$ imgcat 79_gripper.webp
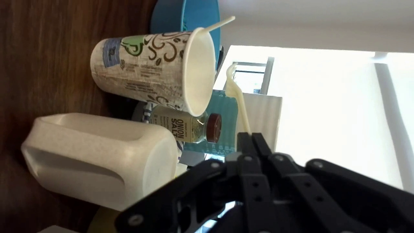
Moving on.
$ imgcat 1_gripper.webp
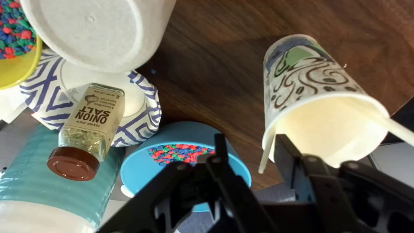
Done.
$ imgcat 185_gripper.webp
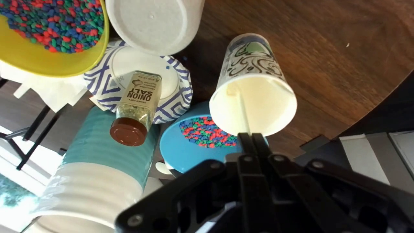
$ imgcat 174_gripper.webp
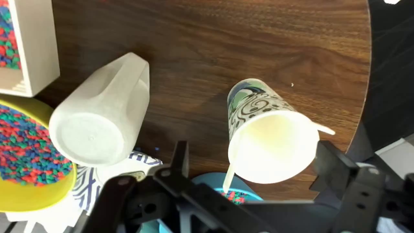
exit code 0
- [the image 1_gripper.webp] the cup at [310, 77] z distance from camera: 16.8 centimeters.
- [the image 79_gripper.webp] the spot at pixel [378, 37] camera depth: 140.8 centimeters.
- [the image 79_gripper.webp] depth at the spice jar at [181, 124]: 35.0 centimeters.
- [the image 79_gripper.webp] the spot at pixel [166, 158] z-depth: 22.0 centimeters.
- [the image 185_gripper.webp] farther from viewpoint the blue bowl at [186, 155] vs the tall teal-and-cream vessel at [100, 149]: The blue bowl.
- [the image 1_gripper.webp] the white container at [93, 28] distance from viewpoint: 14.1 centimeters.
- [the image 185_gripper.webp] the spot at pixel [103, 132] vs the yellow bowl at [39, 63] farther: The spot at pixel [103, 132].
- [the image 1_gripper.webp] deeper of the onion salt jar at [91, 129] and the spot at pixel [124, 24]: The onion salt jar at [91, 129].
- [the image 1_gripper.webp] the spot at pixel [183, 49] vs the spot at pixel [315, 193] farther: The spot at pixel [183, 49].
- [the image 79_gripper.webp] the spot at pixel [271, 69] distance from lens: 154.3 centimeters.
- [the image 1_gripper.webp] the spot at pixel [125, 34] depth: 14.2 centimeters.
